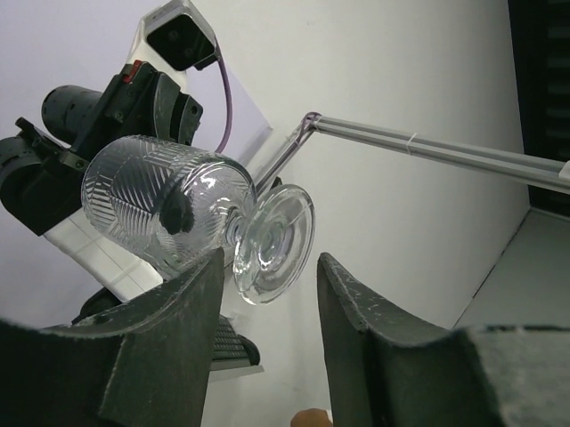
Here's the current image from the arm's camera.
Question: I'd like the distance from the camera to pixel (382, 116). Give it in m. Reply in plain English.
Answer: Relative to the camera, pixel (382, 116) sits at a depth of 1.26 meters.

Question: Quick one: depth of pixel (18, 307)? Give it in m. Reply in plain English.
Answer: Pixel (18, 307) is at a depth of 0.66 meters.

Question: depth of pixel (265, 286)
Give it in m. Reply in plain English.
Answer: In camera coordinates, pixel (265, 286) has a depth of 0.15 meters.

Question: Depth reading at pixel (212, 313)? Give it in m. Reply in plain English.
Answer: Pixel (212, 313) lies at roughly 0.13 meters from the camera.

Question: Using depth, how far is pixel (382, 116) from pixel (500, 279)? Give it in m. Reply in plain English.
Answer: Measured point to point, pixel (382, 116) and pixel (500, 279) are 1.67 meters apart.

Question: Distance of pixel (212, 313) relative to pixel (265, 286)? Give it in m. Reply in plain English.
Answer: The distance separating pixel (265, 286) and pixel (212, 313) is roughly 0.03 meters.

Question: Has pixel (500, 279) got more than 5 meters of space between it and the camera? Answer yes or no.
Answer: No

